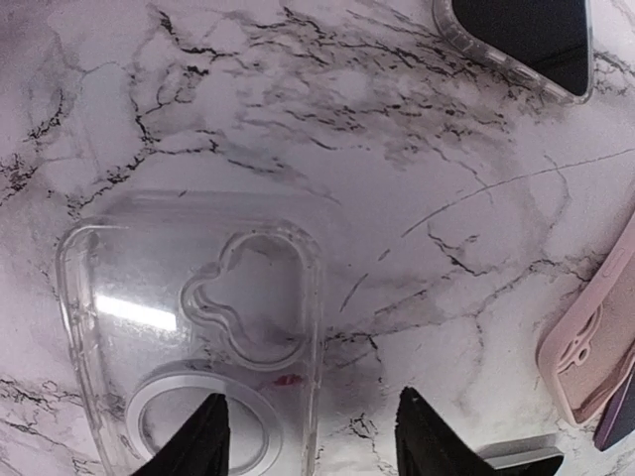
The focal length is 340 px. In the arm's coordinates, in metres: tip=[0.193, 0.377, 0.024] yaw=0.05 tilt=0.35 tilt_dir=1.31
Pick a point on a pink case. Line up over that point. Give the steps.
Pink case: pixel (587, 352)
Spot straight below the gripper: (308, 387)
Offset right in the picture: about 0.136 m
Offset up in the picture: about -0.010 m, ignoring height (the point only appears above the landing spot because of the viewpoint)
Picture right, in the arm's axes = (cos(yaw), sin(yaw)) = (cos(0.05), sin(0.05)) = (0.999, 0.050)
Picture up, in the arm's axes = (-sin(yaw), cos(yaw)) = (-0.050, 0.999)
Move = offset right * picture right + offset up * picture up = 0.136 * (0.999, 0.050) + (-0.010) * (-0.050, 0.999) = (0.136, -0.003) m
Target = tip + move = (0.193, 0.377) + (0.136, -0.003) = (0.329, 0.374) m
Distance to move = sqrt(0.136^2 + (-0.003)^2) = 0.136 m
Lined up already (within 0.02 m)? 0.136 >= 0.02, so no
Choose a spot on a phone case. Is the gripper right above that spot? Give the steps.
Phone case: pixel (483, 54)
Spot straight below the gripper: (308, 387)
Offset right in the picture: about 0.060 m
Offset up in the picture: about 0.110 m
Picture right, in the arm's axes = (cos(yaw), sin(yaw)) = (cos(0.05), sin(0.05)) = (0.999, 0.050)
Picture up, in the arm's axes = (-sin(yaw), cos(yaw)) = (-0.050, 0.999)
Move = offset right * picture right + offset up * picture up = 0.060 * (0.999, 0.050) + 0.110 * (-0.050, 0.999) = (0.054, 0.113) m
Target = tip + move = (0.193, 0.377) + (0.054, 0.113) = (0.247, 0.490) m
Distance to move = sqrt(0.054^2 + 0.113^2) = 0.125 m
Lined up (within 0.02 m)? 0.125 >= 0.02, so no
